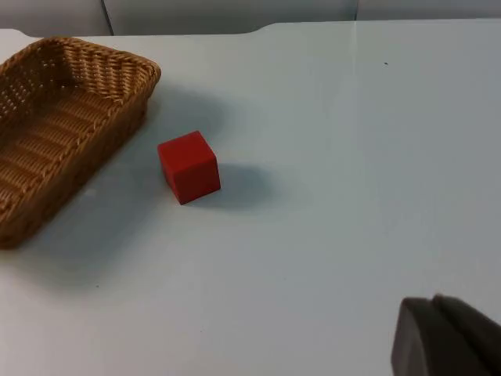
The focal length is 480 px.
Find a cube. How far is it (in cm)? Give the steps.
Location: (189, 167)
Endpoints: (178, 137), (202, 196)
Size in the image = sqrt((202 - 178)^2 + (196 - 137)^2) = 64 px
True size: about 6.7 cm
Distance from the camera = focal length * true size / size in the image = 480 * 6.7 / 64 = 50.2 cm
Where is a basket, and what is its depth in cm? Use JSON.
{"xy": [55, 126], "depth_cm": 60.3}
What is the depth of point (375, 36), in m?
0.71
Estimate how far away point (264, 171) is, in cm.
54.0
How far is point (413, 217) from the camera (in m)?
0.49
